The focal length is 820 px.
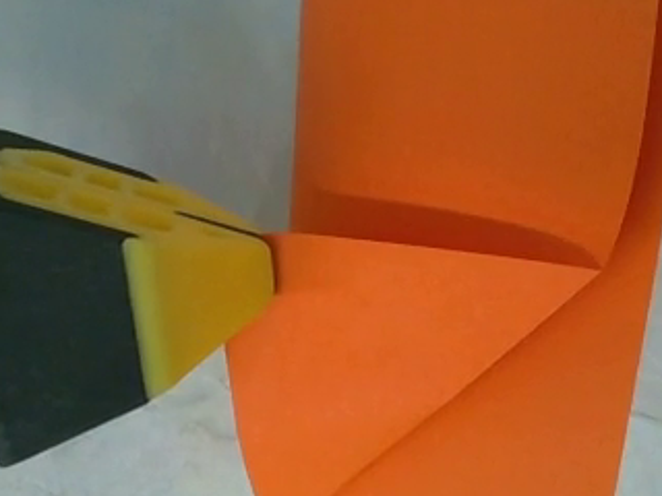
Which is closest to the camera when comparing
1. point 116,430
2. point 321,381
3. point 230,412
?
point 321,381

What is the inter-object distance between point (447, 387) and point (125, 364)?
0.069m

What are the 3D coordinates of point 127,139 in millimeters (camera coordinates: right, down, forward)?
(-64, -34, 266)

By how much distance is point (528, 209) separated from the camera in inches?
6.57

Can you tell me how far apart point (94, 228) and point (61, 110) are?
148 mm

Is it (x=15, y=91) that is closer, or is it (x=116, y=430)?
(x=116, y=430)

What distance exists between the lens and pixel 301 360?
197mm

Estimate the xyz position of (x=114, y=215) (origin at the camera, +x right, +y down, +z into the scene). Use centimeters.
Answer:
(-4.4, -0.6, 16.8)

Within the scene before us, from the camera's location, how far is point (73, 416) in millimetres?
166

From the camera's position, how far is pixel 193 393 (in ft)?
0.819

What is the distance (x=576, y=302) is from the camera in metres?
0.162

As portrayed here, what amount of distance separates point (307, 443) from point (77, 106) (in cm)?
14.8

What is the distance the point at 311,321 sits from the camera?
19.2 centimetres

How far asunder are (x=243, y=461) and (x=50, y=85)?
0.156m

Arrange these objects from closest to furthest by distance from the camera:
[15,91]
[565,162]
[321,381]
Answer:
1. [565,162]
2. [321,381]
3. [15,91]

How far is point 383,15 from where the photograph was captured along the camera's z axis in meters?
0.193

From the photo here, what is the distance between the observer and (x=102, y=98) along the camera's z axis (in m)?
0.274

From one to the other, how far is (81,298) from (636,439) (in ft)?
0.366

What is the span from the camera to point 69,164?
0.187 metres

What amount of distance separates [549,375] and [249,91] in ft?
0.370

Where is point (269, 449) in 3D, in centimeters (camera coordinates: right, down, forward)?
(-1.6, 5.4, 21.2)

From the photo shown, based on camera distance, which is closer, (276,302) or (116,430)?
(276,302)
